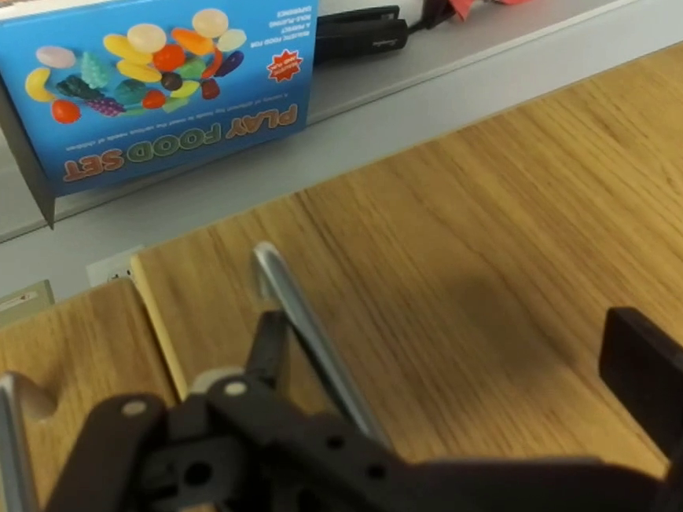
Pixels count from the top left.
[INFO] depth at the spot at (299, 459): 8.8 centimetres
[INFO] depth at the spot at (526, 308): 19.1 centimetres
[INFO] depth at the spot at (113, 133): 53.1 centimetres
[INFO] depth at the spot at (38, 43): 43.5 centimetres
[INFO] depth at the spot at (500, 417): 17.1 centimetres
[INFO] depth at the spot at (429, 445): 16.7 centimetres
